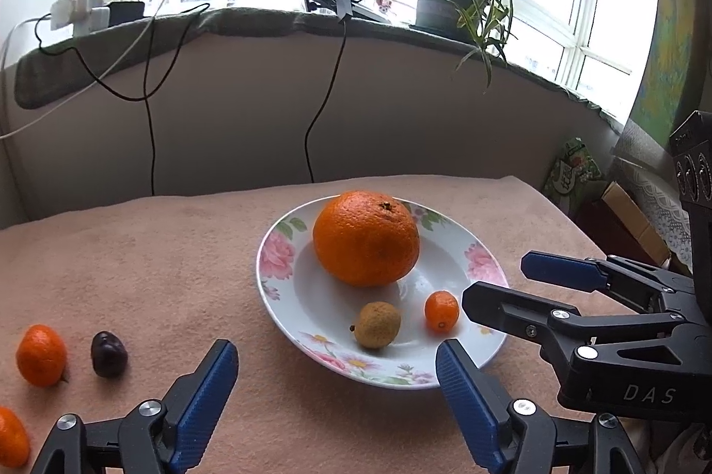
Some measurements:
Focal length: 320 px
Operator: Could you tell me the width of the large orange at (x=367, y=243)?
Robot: ~71 millimetres.
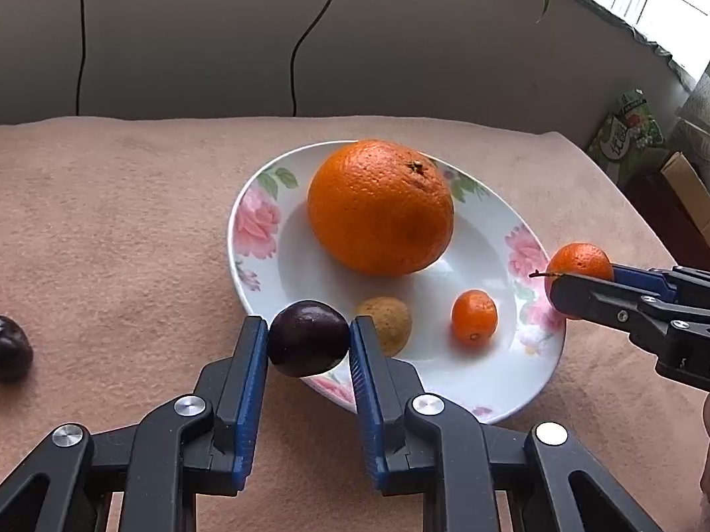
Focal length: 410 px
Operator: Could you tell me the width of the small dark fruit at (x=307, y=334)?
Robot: ~23 millimetres.
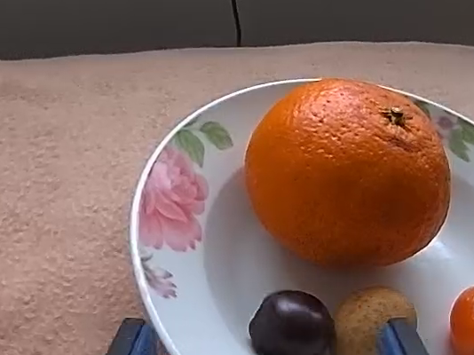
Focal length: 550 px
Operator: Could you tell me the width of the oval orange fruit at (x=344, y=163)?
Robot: ~70 millimetres.
